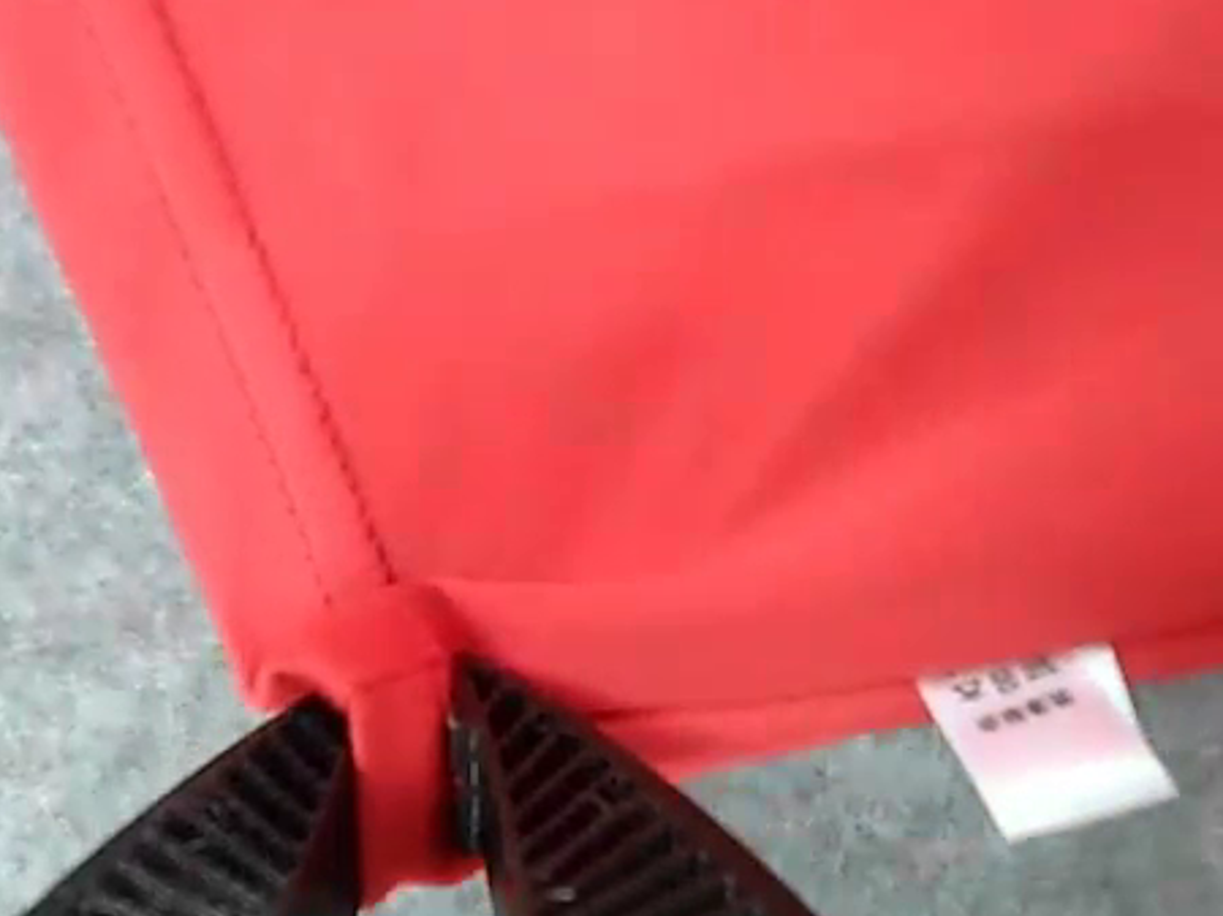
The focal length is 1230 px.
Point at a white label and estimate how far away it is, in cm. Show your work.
Pixel: (1044, 735)
Edge pixels: (961, 764), (1137, 716)
Size in pixels = √((1137 − 961)² + (764 − 716)²) = 182 px
True size ≈ 1.7 cm
Depth = focal length × true size / size in pixels = 1230 × 1.7 / 182 = 11.5 cm
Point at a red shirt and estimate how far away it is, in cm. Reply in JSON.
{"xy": [727, 248], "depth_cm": 11.9}
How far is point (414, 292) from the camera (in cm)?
12.2
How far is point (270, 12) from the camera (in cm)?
11.6
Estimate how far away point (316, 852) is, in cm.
9.8
